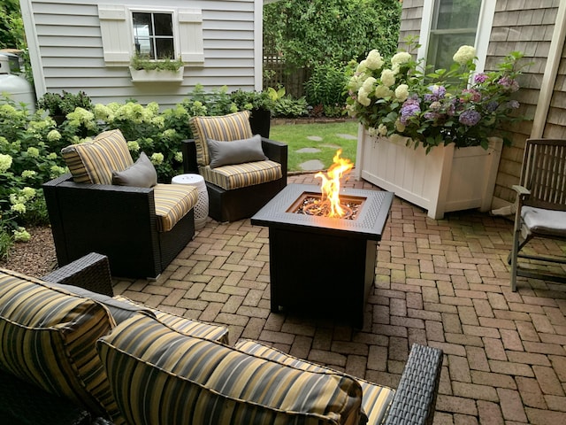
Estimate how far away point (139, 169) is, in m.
3.176
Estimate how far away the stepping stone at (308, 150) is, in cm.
636.3
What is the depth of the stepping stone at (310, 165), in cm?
566.0
